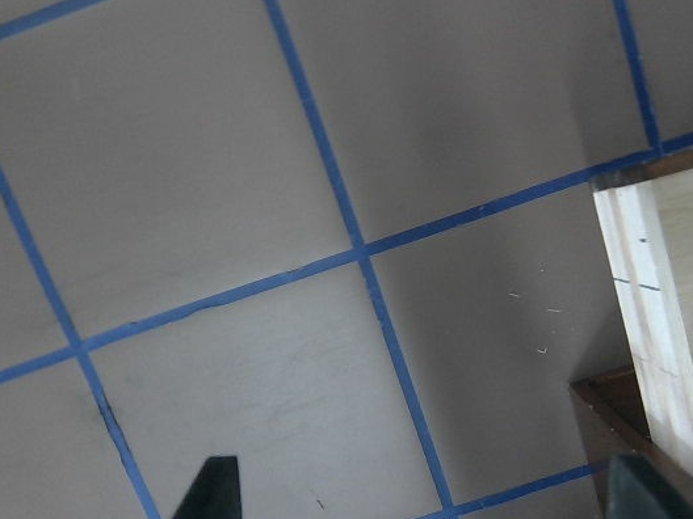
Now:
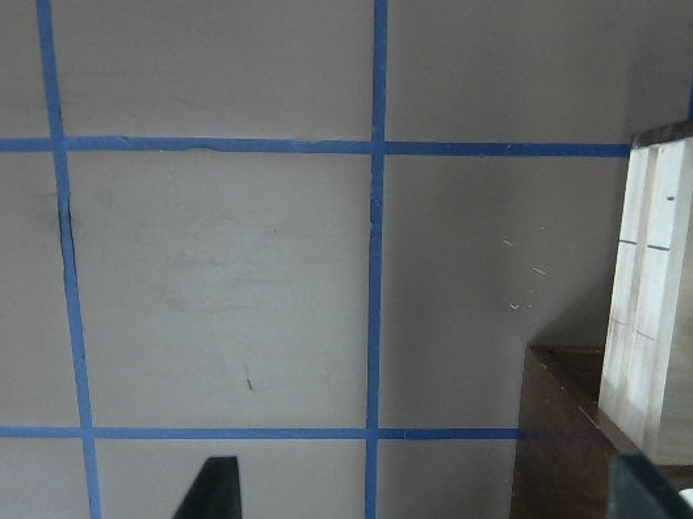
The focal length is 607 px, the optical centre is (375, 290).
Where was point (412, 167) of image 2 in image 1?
[399, 257]
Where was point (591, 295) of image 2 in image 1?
[613, 315]
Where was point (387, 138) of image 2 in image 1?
[367, 240]
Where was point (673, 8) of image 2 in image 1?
[592, 25]
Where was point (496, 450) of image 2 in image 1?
[576, 490]
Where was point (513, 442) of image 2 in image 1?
[589, 478]
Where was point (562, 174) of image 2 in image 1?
[543, 214]
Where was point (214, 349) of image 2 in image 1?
[277, 482]
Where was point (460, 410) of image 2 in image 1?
[526, 465]
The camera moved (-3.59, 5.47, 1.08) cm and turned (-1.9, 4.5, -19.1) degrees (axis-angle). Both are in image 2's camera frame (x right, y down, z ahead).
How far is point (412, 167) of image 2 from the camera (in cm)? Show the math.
In image 1: (399, 257)
Lens distortion: small
Without the rotation = (399, 257) rotated by (1.9, -4.5, 19.1) degrees = (365, 239)
Disparity in y = 239 - 167 = 72 px
Pixels from centre = 239 - 290 = -51 px
Depth = (focal length · move down - pixels from centre · move ahead) / disparity = (607 · 5.47 - (-51) · 1.08) / 72 = (3320.29 - (-55.08)) / 72 = 3375.37 / 72 = 46.9 cm
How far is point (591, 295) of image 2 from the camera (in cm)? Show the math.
In image 1: (613, 315)
Lens distortion: small
Without the rotation = (613, 315) rotated by (1.9, -4.5, 19.1) degrees = (543, 361)
Disparity in y = 361 - 295 = 66 px
Pixels from centre = 361 - 290 = 71 px
Depth = (focal length · move down - pixels from centre · move ahead) / disparity = (607 · 5.47 - 71 · 1.08) / 66 = (3320.29 - 76.68) / 66 = 3243.61 / 66 = 49.1 cm
